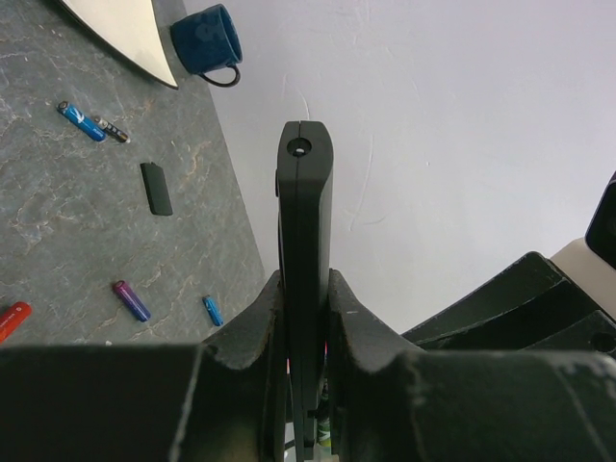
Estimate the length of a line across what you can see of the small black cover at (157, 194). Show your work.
True size ~ 5.9 cm
Edges: (150, 163), (162, 215)
Apparent size = sqrt((162 - 150)**2 + (215 - 163)**2) = 53 px
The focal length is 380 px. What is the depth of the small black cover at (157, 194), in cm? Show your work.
Depth = focal length * true size / apparent size = 380 * 5.9 / 53 = 42.3 cm
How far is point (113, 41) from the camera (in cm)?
38.6
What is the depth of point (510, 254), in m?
0.770
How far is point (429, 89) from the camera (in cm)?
72.5
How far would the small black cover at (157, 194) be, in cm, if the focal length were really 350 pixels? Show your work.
Depth = focal length * true size / apparent size = 350 * 5.9 / 53 = 39.0 cm
